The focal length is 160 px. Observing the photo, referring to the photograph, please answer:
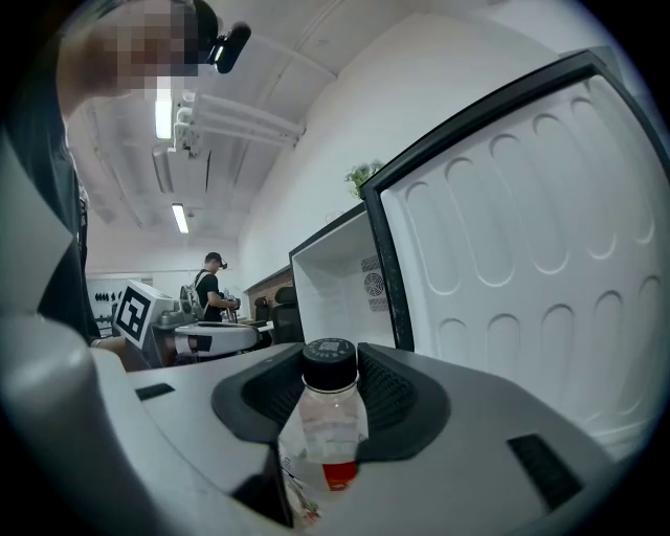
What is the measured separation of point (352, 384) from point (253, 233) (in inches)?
130.47

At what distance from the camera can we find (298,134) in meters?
1.52

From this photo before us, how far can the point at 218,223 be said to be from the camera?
3.52 metres

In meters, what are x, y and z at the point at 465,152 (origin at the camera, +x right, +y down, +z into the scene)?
(0.149, -0.129, 0.126)

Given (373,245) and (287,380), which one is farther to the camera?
(373,245)

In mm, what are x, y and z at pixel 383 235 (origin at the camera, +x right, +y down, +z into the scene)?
(72, -45, 227)

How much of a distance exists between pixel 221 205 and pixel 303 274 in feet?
11.91

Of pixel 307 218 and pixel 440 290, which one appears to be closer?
pixel 440 290

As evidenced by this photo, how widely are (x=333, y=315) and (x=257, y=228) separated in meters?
2.71

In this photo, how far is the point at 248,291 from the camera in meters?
3.85

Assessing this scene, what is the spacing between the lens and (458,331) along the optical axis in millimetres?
151

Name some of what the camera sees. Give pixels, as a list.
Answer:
- drink bottle [327, 424]

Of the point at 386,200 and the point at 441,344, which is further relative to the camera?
the point at 386,200

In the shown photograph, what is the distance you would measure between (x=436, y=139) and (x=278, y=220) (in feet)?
6.66

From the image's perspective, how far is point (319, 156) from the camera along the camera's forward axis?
49.18 inches

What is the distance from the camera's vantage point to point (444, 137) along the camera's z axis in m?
0.14

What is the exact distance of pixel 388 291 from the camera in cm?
22.6

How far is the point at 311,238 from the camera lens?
18.80 inches
